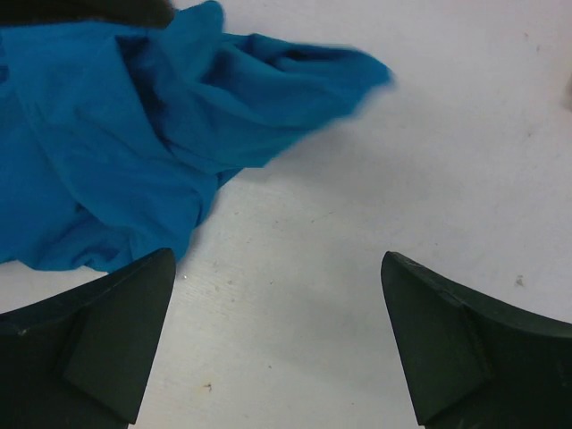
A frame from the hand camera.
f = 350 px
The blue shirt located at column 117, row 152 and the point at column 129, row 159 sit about 11 millimeters from each other.
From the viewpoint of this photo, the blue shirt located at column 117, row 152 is 296 millimeters away.
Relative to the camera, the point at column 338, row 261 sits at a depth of 327 millimeters.
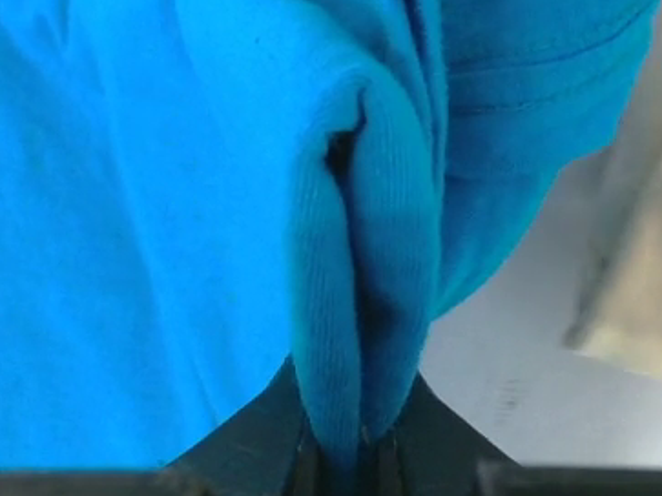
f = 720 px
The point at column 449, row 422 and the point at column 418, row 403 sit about 8 millimeters from each other.
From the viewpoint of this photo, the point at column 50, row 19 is 208 millimeters away.
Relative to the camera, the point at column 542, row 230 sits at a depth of 220 millimeters.
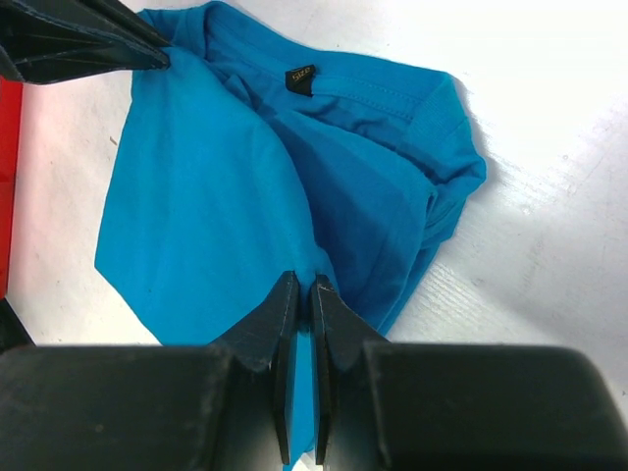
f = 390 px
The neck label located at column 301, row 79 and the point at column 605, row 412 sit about 192 millimeters from each other.
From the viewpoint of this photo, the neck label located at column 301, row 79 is 195 millimeters away.
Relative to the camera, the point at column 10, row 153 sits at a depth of 420 millimeters.
